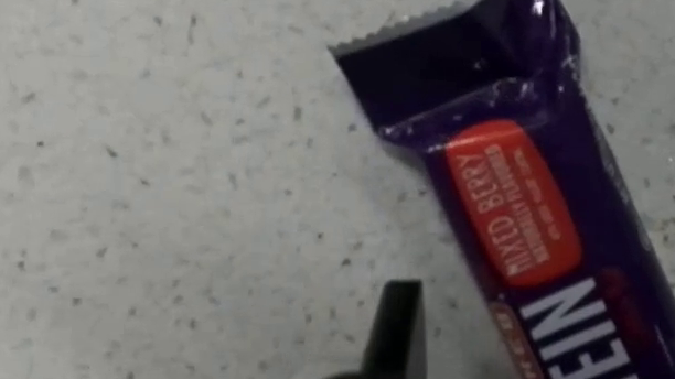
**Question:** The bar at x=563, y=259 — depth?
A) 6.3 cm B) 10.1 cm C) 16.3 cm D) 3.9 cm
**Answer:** C)

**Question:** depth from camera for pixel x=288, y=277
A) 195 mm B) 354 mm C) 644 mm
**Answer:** A)

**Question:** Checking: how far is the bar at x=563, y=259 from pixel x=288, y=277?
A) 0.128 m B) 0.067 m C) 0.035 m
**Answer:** B)

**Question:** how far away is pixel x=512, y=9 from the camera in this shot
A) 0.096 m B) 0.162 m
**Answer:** B)

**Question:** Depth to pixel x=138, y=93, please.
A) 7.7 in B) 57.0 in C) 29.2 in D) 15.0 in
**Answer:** A)

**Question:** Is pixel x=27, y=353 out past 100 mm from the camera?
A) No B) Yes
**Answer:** B)

